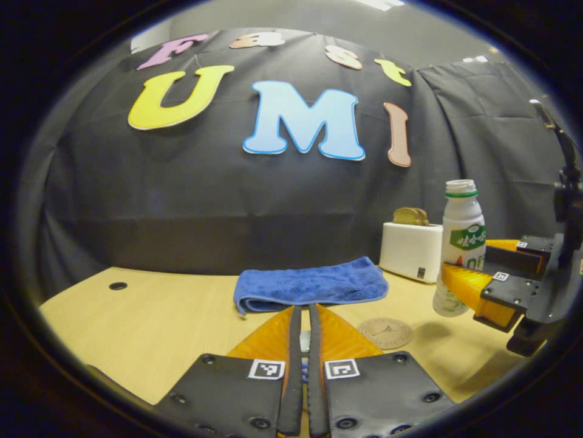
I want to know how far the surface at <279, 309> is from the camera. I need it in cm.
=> Maybe 37.2 centimetres.
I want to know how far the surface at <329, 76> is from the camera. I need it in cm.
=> Maybe 58.1 centimetres.
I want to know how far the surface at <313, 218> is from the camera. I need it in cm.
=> Maybe 62.1 centimetres.
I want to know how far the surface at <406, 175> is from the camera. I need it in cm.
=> Maybe 66.0 centimetres.
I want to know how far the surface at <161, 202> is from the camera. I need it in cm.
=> Maybe 51.6 centimetres.
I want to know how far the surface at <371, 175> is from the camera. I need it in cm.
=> Maybe 63.8 centimetres.
